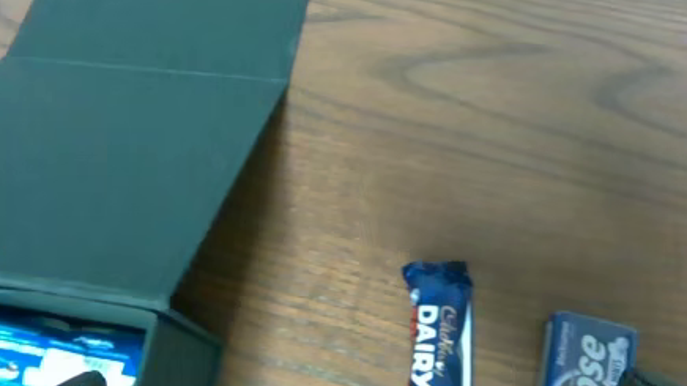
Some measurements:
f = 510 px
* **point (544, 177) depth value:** 29.4 cm
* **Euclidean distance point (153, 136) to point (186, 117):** 2.4 cm
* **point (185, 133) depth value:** 28.6 cm
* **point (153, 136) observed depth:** 28.3 cm
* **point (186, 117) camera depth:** 29.8 cm
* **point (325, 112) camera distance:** 32.4 cm
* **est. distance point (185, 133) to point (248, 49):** 9.0 cm
